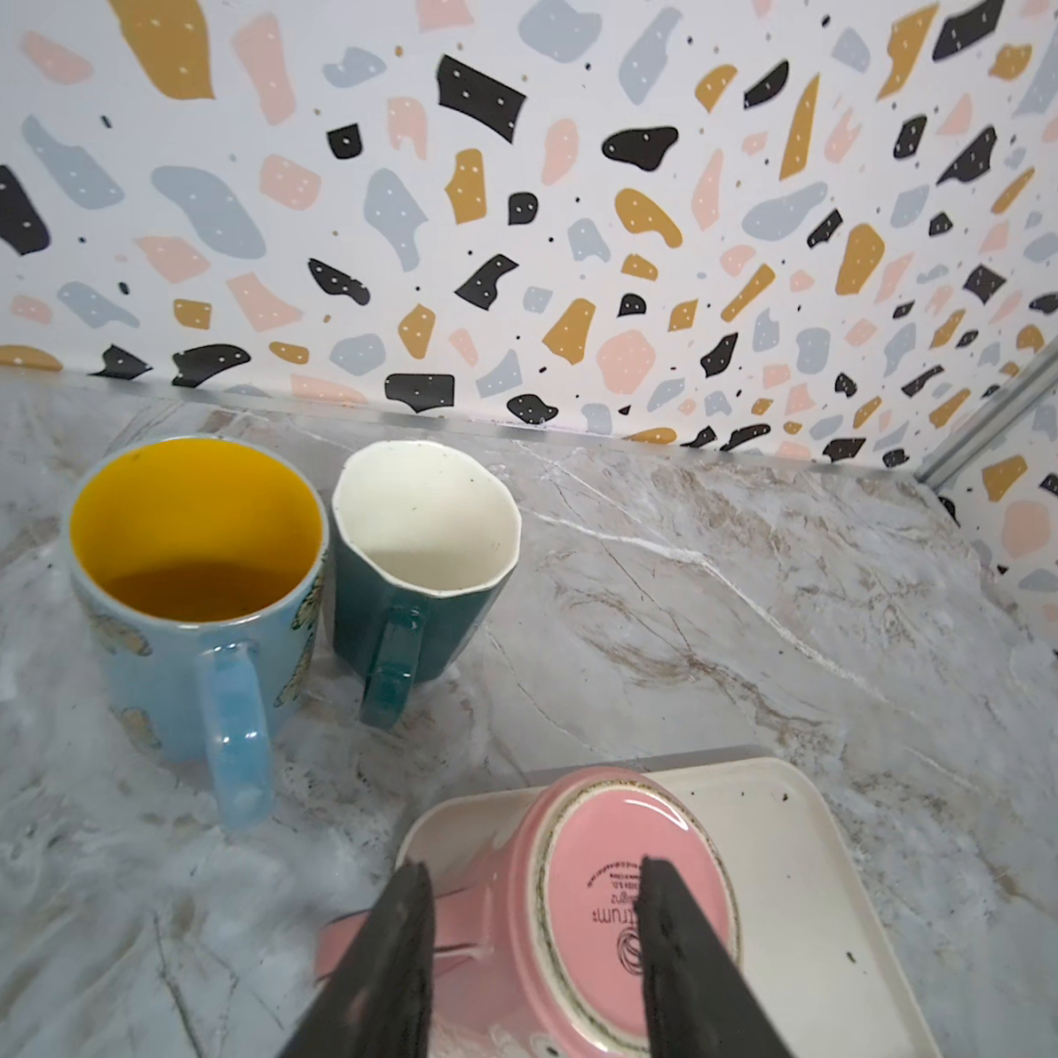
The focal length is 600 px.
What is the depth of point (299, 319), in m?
0.413
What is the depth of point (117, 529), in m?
0.229
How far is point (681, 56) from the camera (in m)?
0.356
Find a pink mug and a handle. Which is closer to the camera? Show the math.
Pink mug: pixel (537, 941), depth: about 17.0 cm
Handle: pixel (229, 693), depth: about 19.9 cm
Depths: 17.0 < 19.9
Closer: pink mug
